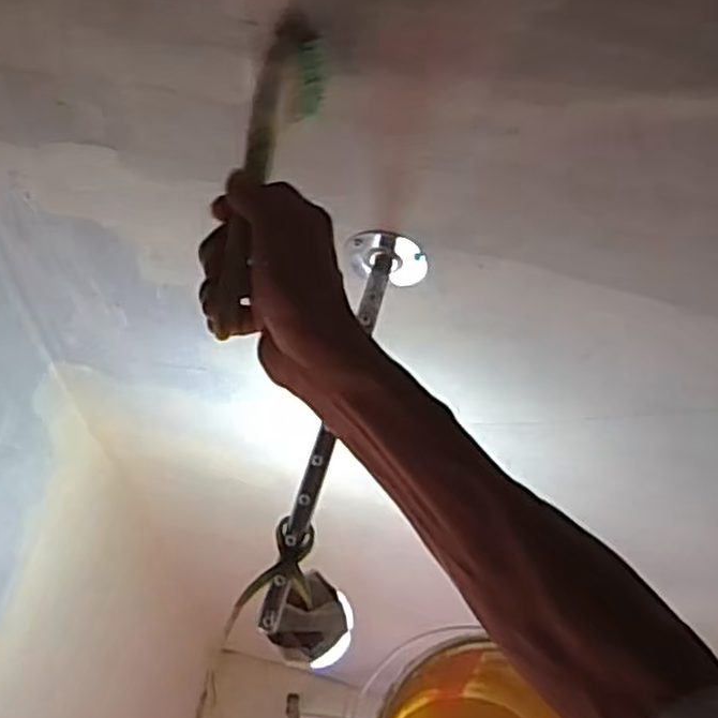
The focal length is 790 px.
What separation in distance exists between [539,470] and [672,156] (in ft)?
1.52

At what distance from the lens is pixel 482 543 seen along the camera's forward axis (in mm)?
394

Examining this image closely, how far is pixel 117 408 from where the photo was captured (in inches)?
45.47

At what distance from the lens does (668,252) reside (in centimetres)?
59.3

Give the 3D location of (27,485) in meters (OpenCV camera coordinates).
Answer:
(-0.423, 0.161, 0.959)

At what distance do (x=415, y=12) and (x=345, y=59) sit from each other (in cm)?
5.4

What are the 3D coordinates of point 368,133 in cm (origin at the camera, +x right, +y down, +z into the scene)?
(0.4, -15.1, 53.6)

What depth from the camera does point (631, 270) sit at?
2.036ft

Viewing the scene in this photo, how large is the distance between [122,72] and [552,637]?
1.424 feet

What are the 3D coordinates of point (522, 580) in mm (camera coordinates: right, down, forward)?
(76, 106, 390)

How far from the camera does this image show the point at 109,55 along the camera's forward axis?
512 mm

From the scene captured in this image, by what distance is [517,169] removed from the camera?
54.2cm

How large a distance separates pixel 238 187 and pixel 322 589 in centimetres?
34.8

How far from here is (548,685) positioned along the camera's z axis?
0.40 m

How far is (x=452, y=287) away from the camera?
0.67 meters

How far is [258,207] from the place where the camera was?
426mm

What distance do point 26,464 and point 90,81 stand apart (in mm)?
569

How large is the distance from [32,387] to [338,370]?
2.115 ft
